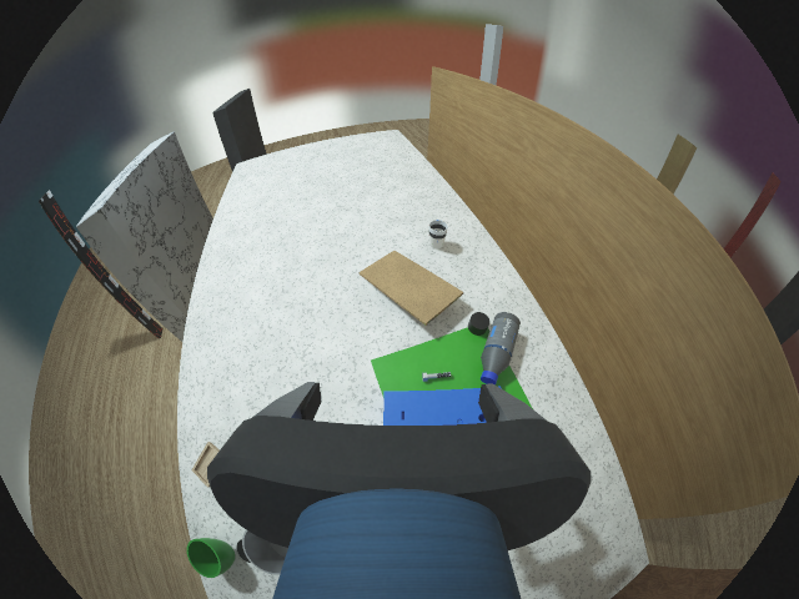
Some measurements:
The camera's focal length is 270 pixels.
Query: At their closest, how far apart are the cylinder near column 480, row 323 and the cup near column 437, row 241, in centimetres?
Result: 21.4 cm.
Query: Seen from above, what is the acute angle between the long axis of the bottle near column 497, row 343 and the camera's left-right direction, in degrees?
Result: 63 deg.
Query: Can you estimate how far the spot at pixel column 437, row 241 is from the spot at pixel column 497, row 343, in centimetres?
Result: 30.7 cm.
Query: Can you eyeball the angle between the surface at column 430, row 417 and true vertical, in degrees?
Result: 90 deg.
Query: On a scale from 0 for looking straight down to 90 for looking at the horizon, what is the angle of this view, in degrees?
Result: 36 deg.
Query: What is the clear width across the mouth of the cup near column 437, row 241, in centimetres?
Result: 4.5 cm.
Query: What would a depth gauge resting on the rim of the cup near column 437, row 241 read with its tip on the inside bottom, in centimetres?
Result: 6.2 cm.
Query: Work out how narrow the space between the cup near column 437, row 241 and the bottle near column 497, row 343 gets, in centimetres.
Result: 23.7 cm.
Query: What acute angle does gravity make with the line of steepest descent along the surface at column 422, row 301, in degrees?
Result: 80 deg.
